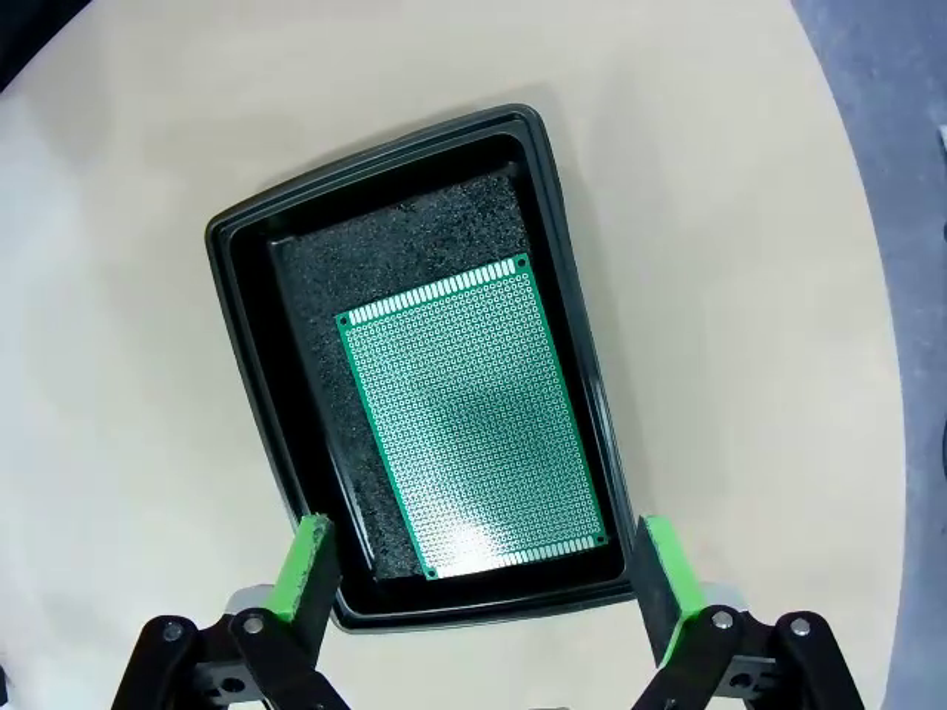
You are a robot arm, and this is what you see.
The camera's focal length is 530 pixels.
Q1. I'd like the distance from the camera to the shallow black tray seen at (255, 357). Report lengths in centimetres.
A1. I'd say 20.4 centimetres.

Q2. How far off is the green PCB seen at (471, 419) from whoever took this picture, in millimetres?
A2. The camera is 209 millimetres from the green PCB seen at (471, 419).

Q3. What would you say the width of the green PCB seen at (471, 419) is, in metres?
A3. Just about 0.080 metres.

